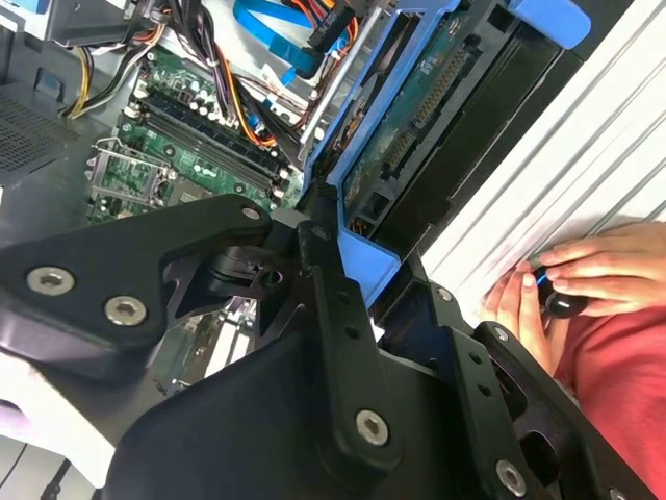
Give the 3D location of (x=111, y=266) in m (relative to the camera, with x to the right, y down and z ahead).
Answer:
(-0.038, 0.003, 0.072)

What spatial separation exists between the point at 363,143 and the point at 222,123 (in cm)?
25.6

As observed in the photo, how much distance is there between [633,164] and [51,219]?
0.562 m

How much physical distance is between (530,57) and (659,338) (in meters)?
0.681

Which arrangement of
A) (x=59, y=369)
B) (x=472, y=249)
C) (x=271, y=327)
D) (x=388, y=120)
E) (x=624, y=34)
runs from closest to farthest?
(x=59, y=369)
(x=271, y=327)
(x=388, y=120)
(x=624, y=34)
(x=472, y=249)

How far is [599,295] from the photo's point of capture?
41.0 centimetres

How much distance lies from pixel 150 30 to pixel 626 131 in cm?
44.2

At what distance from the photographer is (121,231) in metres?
0.080

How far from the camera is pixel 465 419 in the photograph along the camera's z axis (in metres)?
0.075

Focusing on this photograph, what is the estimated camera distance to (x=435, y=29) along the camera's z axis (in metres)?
0.121

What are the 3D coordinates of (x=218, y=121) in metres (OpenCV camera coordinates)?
(-0.102, -0.114, 0.372)

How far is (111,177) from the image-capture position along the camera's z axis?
41.3 cm

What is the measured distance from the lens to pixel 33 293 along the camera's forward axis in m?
0.060

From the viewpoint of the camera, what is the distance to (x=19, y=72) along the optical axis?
37.4 centimetres

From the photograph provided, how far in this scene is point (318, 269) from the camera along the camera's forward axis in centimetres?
9.3

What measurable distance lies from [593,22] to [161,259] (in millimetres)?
231

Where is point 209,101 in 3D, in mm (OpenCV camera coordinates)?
(-108, -131, 367)

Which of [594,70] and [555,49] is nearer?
[555,49]

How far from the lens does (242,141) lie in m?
0.382

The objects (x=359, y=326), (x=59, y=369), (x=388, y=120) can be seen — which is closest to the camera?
(x=59, y=369)

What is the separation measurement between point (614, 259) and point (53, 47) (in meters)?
0.560

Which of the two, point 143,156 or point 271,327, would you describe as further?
point 143,156

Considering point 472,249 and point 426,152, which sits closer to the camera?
point 426,152
